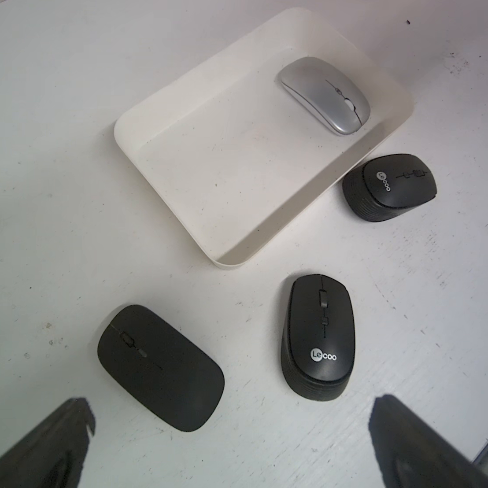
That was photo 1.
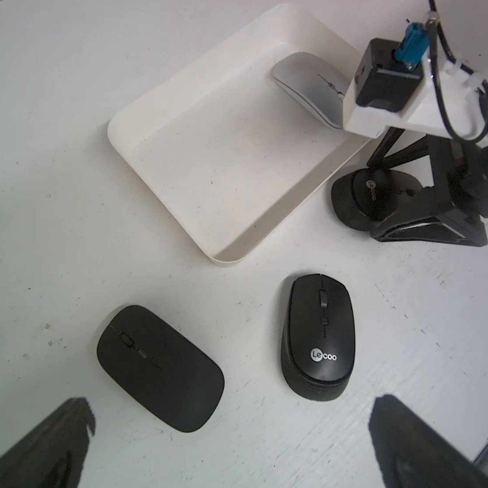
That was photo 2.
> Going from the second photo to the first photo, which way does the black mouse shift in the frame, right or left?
left
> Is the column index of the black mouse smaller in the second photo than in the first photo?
no
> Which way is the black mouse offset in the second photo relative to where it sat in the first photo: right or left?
right
